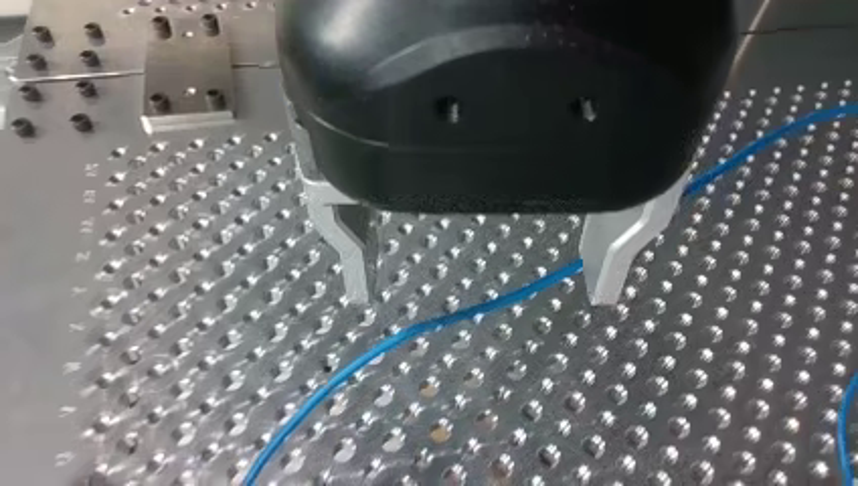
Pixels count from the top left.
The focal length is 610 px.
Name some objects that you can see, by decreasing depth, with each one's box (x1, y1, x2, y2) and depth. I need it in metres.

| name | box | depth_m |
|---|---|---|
| metal block | [14, 0, 277, 81] | 0.388 |
| metal block | [142, 14, 235, 134] | 0.371 |

